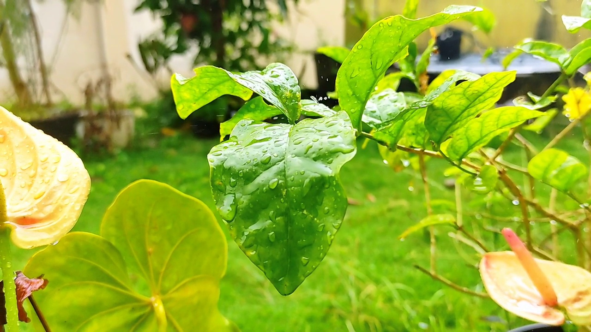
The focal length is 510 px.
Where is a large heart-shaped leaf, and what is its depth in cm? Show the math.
Position in the image: (138, 267)
Opposite edges: (35, 293), (225, 246)
Span in the image = √((225 − 35)² + (293 − 246)²) = 196 px
True span ≈ 11.0 cm
Distance = focal length × true span / span in the image = 510 × 11.0 / 196 = 28.6 cm
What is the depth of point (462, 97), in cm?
25.3
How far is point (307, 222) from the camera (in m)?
0.195
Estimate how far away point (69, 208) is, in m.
0.240
